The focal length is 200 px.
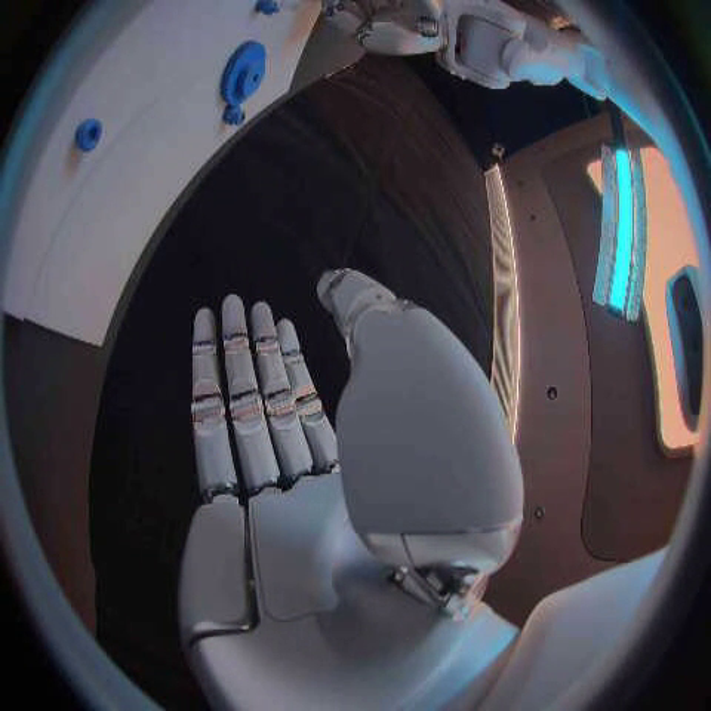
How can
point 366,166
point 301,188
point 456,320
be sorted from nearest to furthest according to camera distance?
point 301,188
point 366,166
point 456,320

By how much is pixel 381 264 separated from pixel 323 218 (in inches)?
11.04

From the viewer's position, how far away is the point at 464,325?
3.575 feet

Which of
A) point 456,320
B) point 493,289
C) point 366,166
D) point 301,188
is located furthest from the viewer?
point 493,289

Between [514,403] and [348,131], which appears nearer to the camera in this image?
[348,131]

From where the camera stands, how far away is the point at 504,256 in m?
1.378

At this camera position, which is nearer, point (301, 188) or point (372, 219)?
point (301, 188)

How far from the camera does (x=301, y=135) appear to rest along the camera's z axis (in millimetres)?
589

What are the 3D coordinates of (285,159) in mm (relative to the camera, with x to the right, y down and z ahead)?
(-230, -549, 549)

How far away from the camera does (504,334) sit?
1.280 metres

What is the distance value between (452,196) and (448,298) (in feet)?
2.390

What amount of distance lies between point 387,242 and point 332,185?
0.303 m

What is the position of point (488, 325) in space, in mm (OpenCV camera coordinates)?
(1020, -176, 1270)

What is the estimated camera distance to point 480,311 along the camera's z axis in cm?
122.2

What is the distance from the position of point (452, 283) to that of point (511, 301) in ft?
2.429

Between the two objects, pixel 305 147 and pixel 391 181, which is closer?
pixel 305 147

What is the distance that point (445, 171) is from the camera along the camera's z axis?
1.172 m

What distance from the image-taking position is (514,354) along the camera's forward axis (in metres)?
1.212

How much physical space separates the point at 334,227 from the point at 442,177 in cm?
108.4

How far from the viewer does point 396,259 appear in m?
0.835

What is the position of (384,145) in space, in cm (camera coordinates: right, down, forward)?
(18.4, -91.7, 85.6)

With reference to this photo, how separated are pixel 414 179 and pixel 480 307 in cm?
82.2

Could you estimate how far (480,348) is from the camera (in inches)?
46.47
